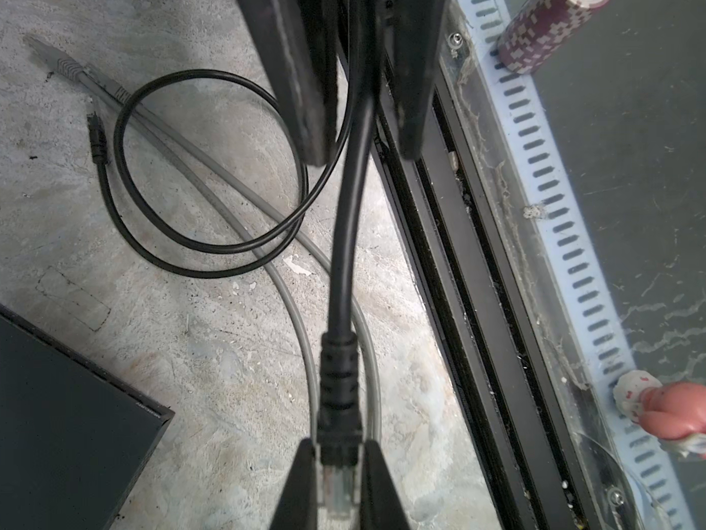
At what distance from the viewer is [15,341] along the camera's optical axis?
0.681 feet

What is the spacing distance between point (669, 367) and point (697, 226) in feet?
0.36

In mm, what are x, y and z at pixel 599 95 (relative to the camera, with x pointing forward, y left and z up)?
(294, -204, 132)

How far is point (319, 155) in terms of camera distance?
7.8cm

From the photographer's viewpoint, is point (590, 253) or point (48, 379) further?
point (590, 253)

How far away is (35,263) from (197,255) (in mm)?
115

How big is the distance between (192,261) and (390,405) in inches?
7.04

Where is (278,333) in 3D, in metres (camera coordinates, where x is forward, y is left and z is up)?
(0.252, 0.056, -0.048)

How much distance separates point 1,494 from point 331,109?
30.0 centimetres

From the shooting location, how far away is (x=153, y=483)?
0.775 ft

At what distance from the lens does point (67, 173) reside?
24.0 cm

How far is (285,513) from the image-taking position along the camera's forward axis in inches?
2.64

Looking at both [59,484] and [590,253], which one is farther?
[590,253]

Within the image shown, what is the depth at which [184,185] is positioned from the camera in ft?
0.82

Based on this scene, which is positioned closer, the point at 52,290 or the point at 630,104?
the point at 52,290

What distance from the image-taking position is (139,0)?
0.831ft

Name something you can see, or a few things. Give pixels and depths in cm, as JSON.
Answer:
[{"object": "plug", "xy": [337, 484], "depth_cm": 8.2}]

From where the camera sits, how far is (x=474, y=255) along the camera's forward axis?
276 millimetres
